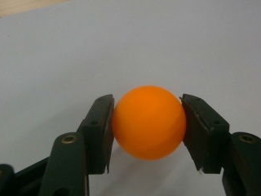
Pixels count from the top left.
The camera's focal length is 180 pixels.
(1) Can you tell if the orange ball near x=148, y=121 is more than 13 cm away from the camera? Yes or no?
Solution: No
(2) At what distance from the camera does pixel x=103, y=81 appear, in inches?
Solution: About 7 in
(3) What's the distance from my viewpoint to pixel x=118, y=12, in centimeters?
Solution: About 24 cm
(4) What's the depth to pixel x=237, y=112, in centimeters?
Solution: About 17 cm
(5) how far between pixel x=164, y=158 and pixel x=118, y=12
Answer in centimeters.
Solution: About 20 cm
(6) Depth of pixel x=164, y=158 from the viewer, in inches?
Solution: About 5 in
